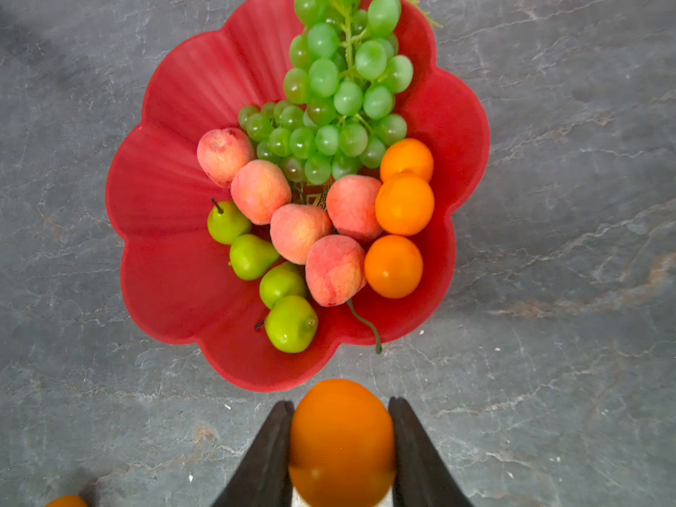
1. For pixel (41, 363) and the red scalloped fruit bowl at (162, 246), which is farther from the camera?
Pixel (41, 363).
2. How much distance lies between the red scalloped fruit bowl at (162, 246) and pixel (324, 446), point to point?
About 191 millimetres.
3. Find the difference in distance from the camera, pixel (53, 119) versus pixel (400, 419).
About 231 millimetres.
